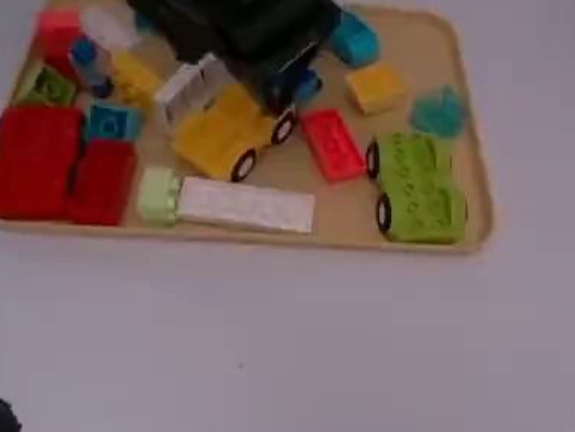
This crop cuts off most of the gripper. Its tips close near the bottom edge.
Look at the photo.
(1) Distance the end effector must still advance to draw even with the yellow block at (377,85), in mm?
Solution: 420 mm.
(2) Are you pointing at the yellow block at (377,85) closely enough that the miss is under 40 mm?
Solution: No.
